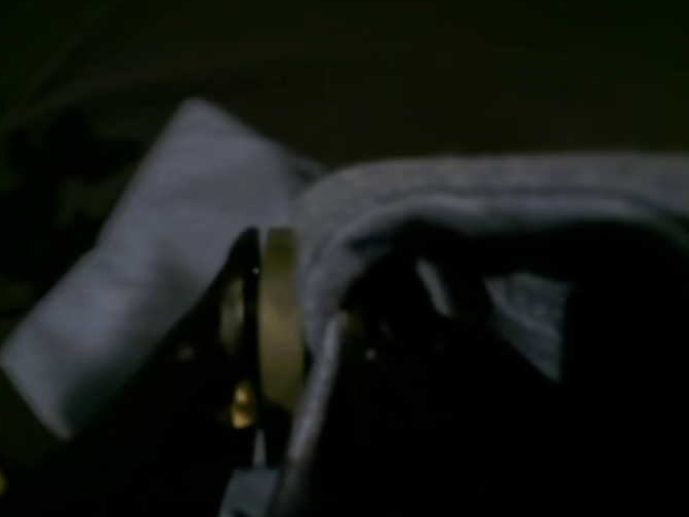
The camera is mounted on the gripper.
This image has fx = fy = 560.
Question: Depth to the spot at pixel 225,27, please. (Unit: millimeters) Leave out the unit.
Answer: 340

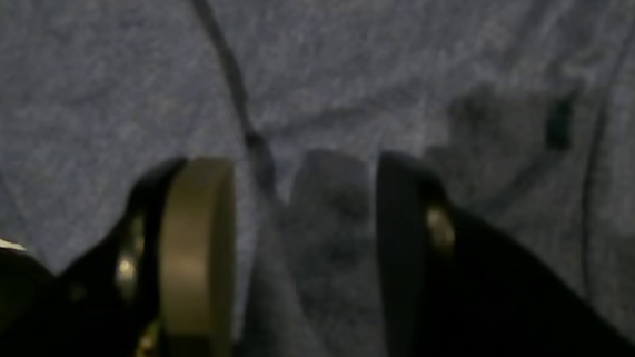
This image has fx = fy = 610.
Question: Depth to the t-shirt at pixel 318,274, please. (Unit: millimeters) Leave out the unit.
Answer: 177

